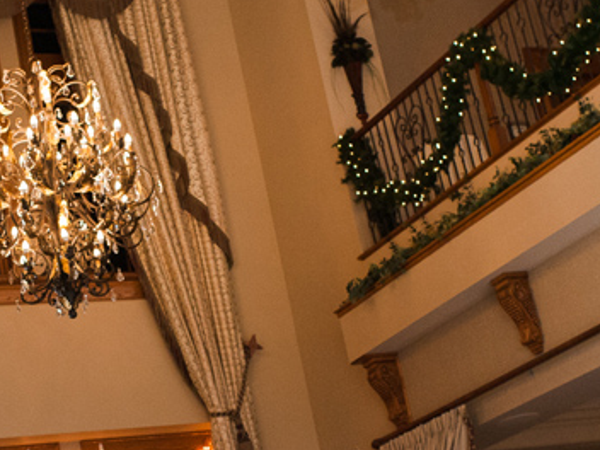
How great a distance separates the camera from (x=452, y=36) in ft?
40.4

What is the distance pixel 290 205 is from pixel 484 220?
242 centimetres

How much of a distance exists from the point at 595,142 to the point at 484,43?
1344mm

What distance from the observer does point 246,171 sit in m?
10.7

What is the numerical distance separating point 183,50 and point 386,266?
2.64 metres

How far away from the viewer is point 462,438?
28.4 feet

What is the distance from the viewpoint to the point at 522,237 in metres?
7.94

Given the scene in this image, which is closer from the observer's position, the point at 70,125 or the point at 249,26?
the point at 70,125

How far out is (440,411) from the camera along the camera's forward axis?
8998mm

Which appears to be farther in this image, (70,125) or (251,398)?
(251,398)

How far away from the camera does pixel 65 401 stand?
928 cm

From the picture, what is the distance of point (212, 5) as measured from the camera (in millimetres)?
11114

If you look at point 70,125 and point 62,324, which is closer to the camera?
point 70,125

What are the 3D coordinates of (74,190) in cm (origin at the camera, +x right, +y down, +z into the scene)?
(-108, -17, 627)

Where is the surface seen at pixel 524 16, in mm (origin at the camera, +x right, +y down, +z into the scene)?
(1893, -1773, 11725)

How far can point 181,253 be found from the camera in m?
9.94

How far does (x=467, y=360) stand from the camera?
8855 mm

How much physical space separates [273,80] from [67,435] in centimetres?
330

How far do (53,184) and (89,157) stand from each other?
22cm

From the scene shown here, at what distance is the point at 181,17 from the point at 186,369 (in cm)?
295

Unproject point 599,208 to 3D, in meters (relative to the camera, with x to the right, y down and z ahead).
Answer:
(1.62, -0.08, 7.45)
